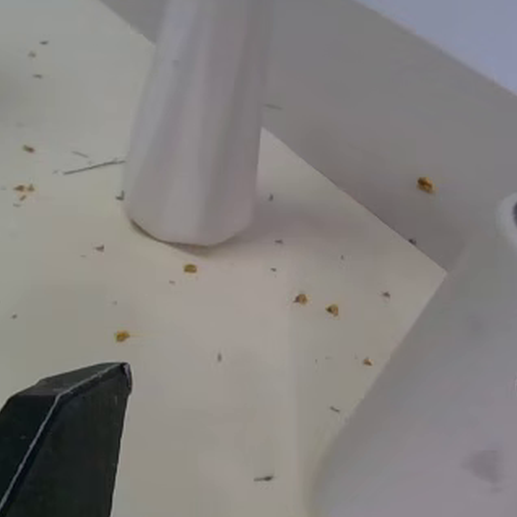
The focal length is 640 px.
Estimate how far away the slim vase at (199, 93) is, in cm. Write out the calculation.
Real size ~ 5.7 cm
Endpoints: (147, 89), (260, 99)
Size in the image = sqrt((260 - 147)**2 + (99 - 89)**2) = 113 px
Depth = focal length * real size / size in the image = 640 * 5.7 / 113 = 32.3 cm
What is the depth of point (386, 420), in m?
0.211
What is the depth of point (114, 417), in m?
0.097
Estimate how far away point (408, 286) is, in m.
0.402
